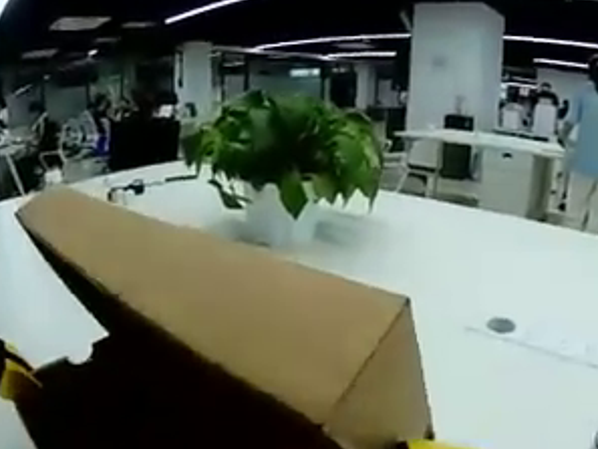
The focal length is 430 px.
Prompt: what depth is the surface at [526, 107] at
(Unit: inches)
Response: 196.1 in

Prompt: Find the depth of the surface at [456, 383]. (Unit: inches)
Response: 15.7 in

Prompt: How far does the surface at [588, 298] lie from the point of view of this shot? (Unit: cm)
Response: 54.9 cm

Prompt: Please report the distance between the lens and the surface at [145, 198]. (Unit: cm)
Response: 123.1 cm

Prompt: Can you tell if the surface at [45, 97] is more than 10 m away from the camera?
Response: No

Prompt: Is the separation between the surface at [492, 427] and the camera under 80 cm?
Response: Yes

